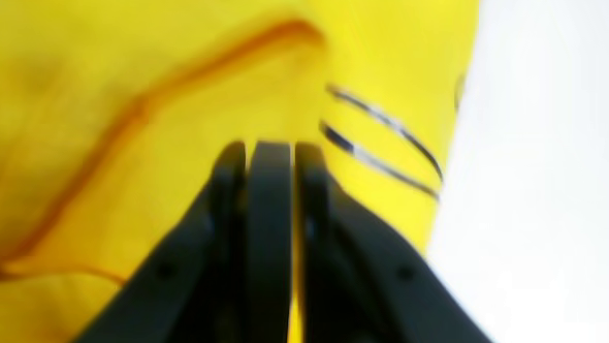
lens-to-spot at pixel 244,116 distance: 194 mm
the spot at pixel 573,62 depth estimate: 182 mm
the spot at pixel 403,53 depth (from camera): 187 mm
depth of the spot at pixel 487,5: 185 mm
